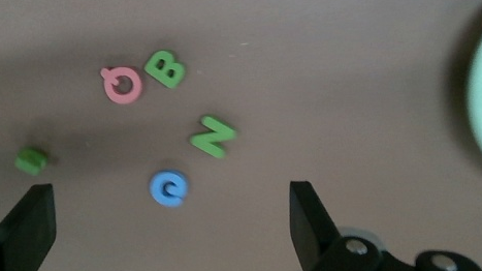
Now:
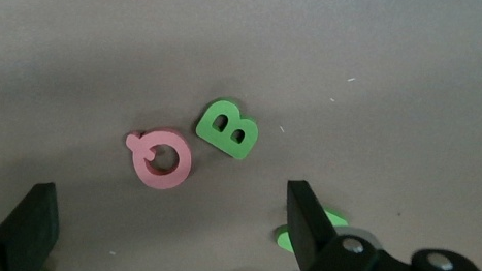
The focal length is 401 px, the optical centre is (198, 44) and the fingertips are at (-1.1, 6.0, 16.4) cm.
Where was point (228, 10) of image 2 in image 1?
out of view
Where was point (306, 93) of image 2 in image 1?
[215, 50]
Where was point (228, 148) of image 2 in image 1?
[164, 80]
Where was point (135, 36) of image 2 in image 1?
[111, 7]
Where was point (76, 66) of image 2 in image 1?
[72, 24]
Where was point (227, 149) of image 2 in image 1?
[163, 81]
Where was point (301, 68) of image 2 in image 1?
[214, 34]
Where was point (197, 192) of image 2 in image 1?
[144, 108]
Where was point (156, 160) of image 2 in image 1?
[119, 85]
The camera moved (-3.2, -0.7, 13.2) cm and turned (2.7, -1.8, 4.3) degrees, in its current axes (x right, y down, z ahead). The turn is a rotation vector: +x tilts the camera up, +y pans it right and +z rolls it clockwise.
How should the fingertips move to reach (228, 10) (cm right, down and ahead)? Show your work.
In image 1: out of view, so can't triangulate
Depth ≈ 21.8 cm
Right of the camera = (x - centre x) · depth / focal length = (228 - 198) · 21.8 / 401 = 1.6 cm
Down from the camera = (y - centre y) · depth / focal length = (10 - 44) · 21.8 / 401 = -1.8 cm
Offset = (right, down, depth) - fingertips = (1.6, -1.8, 21.8) - (-1.1, 6.0, 16.4) = (2.7, -7.8, 5.4) cm
If I closed now, would that point be between the fingertips? no
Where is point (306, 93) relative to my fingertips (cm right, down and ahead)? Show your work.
In image 1: (215, 50)
Lens distortion: small
Corrected for the turn = (215, 50) rotated by (-2.7, 1.8, -4.3) degrees = (229, 67)
Shift in x = 229 - 306 = -77 px
Pixels from centre = 229 - 198 = 31 px
Depth = (focal length · move right - pixels from centre · move ahead) / shift = (401 · (-3.2) - 31 · 13.2) / (-77) = (-1283.2 - 409.2) / (-77) = -1692.4 / (-77) = 22.0 cm
Right of the camera = (x - centre x) · depth / focal length = (306 - 198) · 22.0 / 401 = 5.9 cm
Down from the camera = (y - centre y) · depth / focal length = (93 - 44) · 22.0 / 401 = 2.7 cm
Offset = (right, down, depth) - fingertips = (5.9, 2.7, 22.0) - (-1.1, 6.0, 16.4) = (7.0, -3.3, 5.6) cm
If I closed now, would that point be between the fingertips? no
